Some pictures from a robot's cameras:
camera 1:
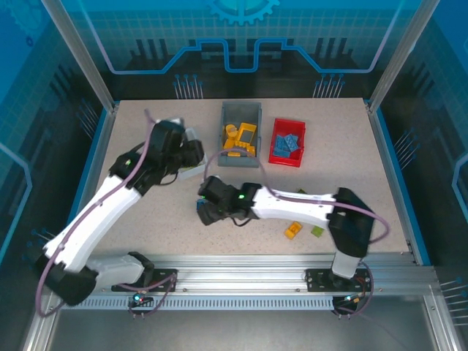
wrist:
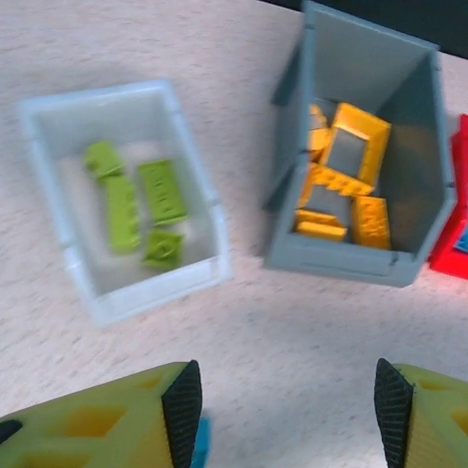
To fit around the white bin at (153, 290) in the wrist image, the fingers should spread 119mm.
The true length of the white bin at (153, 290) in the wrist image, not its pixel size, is 185mm.
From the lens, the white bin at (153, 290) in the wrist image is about 317mm away.
